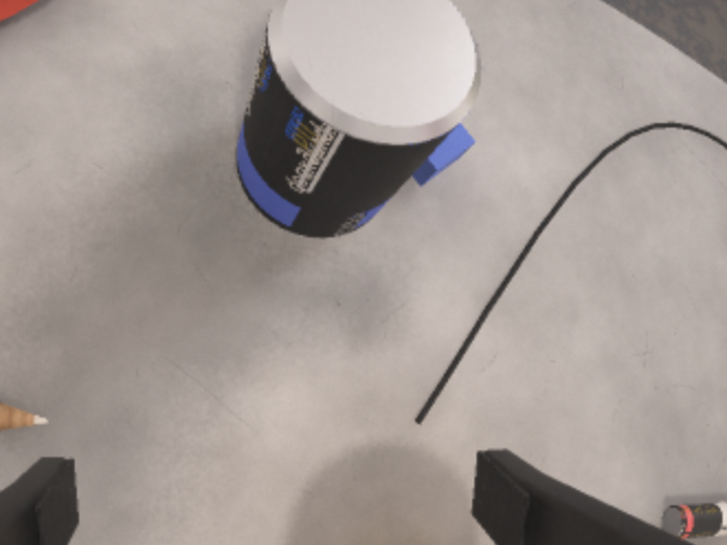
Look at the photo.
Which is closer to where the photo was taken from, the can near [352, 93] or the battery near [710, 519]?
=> can
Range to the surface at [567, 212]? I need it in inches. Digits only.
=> 13.7
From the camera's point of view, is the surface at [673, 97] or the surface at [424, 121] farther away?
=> surface at [673, 97]
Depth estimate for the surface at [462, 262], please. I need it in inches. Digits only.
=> 12.7
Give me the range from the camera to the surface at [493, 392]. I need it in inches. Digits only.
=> 12.2
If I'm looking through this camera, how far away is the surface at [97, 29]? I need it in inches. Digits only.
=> 11.8
